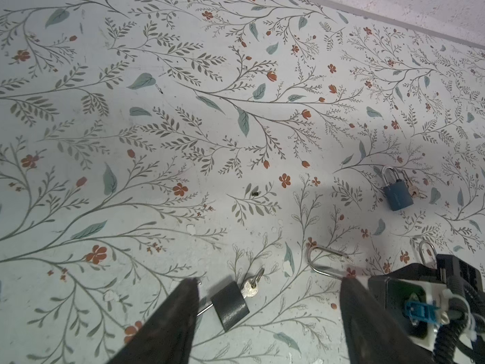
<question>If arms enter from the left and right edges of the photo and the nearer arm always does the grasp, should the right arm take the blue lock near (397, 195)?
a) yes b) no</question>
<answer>a)</answer>
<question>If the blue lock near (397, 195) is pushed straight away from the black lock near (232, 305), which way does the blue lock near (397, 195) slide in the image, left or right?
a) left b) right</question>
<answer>b)</answer>
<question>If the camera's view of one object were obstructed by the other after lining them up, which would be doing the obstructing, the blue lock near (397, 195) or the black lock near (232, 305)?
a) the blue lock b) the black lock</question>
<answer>b)</answer>
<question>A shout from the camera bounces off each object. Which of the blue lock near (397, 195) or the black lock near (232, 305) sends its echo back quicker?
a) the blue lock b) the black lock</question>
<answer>b)</answer>
